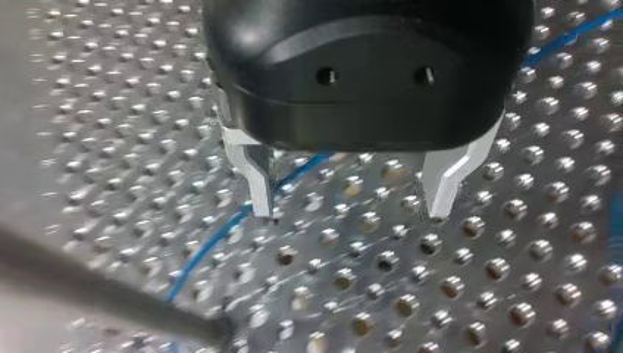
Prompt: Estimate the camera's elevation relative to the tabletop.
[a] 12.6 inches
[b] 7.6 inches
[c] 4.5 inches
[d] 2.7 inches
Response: b

